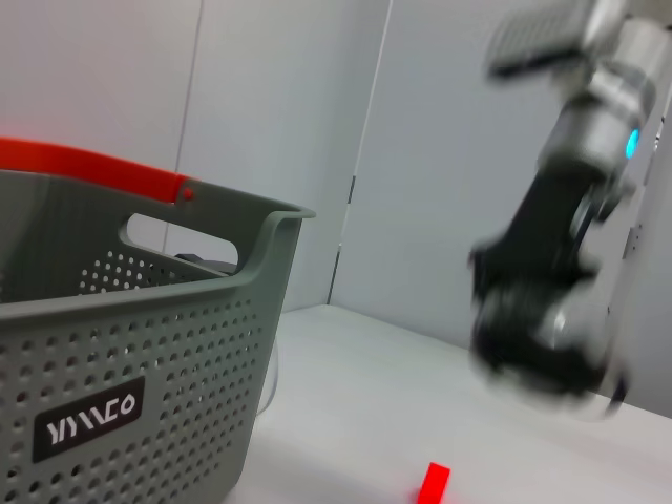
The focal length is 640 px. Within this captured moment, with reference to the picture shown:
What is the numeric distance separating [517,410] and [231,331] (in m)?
0.461

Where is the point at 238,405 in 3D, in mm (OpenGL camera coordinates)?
(-55, -91, -389)

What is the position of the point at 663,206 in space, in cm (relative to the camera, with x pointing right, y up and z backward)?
(42.3, 6.3, -82.0)

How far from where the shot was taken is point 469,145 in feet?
2.988

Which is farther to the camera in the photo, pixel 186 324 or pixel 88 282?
pixel 88 282

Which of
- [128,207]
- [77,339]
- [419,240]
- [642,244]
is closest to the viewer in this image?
[77,339]

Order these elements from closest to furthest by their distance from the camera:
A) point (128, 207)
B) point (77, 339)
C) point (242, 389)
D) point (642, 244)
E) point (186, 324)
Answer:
point (77, 339) → point (186, 324) → point (242, 389) → point (128, 207) → point (642, 244)

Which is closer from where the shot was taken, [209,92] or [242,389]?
[242,389]

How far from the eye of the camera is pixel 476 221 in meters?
0.914

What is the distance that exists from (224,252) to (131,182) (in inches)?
10.54

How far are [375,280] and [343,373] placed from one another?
294mm

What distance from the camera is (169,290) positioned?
0.289 metres

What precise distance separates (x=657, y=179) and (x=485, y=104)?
0.794 ft

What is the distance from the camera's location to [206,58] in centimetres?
64.4

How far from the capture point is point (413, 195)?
951mm

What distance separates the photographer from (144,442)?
0.314 metres

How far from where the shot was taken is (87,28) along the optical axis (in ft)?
1.713

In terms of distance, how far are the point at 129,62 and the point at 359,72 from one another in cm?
42.3

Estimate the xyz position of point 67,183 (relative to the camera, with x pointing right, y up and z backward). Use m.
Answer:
(-0.207, 0.058, -0.511)

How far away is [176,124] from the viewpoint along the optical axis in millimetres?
634

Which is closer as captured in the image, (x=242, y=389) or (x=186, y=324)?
(x=186, y=324)

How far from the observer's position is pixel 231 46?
67.2 centimetres

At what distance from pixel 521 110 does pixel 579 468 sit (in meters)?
0.489
